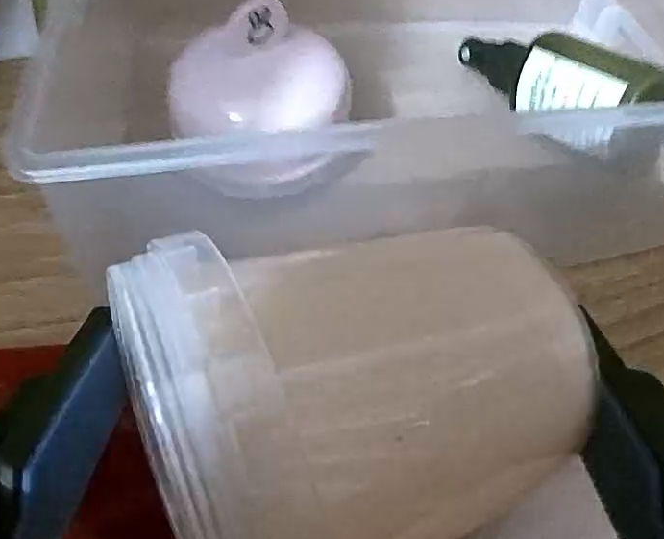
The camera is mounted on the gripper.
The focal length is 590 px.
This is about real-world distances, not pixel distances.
### How far would I have to move to get from the spot at (135, 111) to the spot at (233, 65) in a straight line?
6.7 cm.

### Give me the depth of the spot at (365, 159).
11.9 cm.

### How far does the camera sit from the spot at (135, 111)?
21.5 cm.

